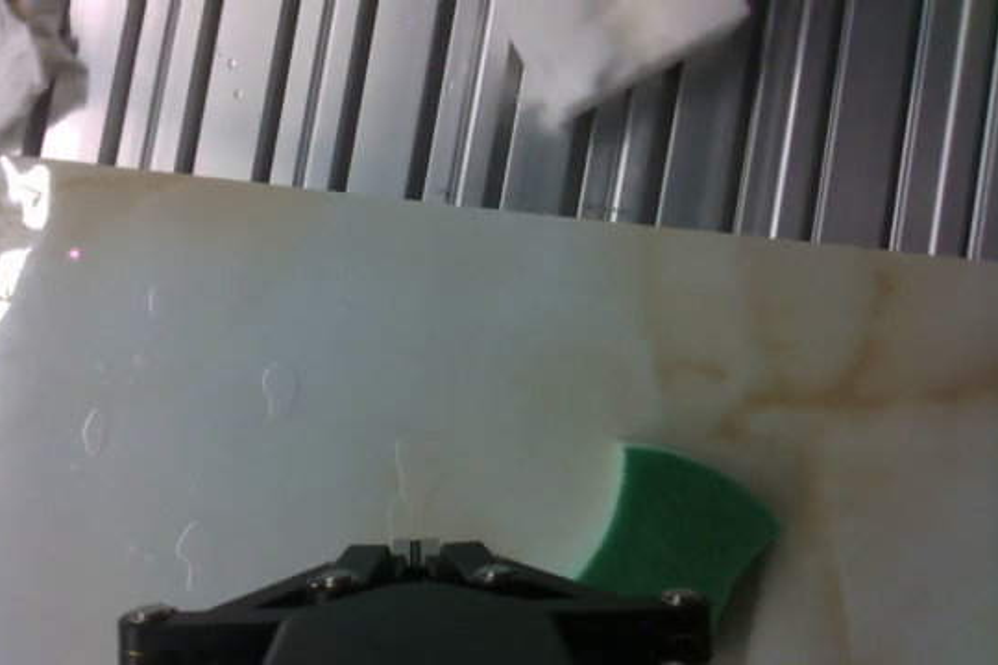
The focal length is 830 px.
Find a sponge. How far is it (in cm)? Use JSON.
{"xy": [690, 529], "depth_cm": 38.5}
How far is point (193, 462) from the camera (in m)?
0.421
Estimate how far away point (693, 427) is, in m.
0.418
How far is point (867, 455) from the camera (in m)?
0.416
